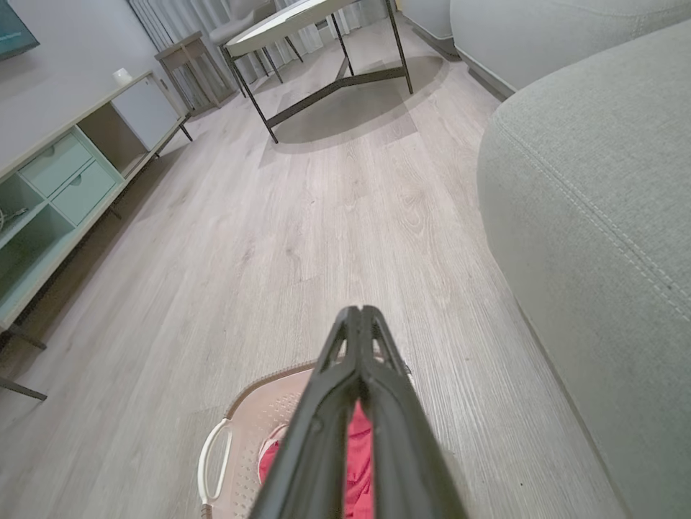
Q1. Judging from the image, how far is the surface at (303, 150) from the surface at (271, 219)? Reply in plain English.
A1. I get 1.7 ft.

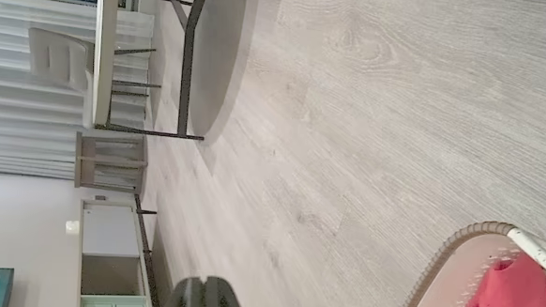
Q2. Judging from the image, how far is the surface at (22, 69) from the surface at (528, 18)? Reply in plain English.
A2. I get 13.1 ft.

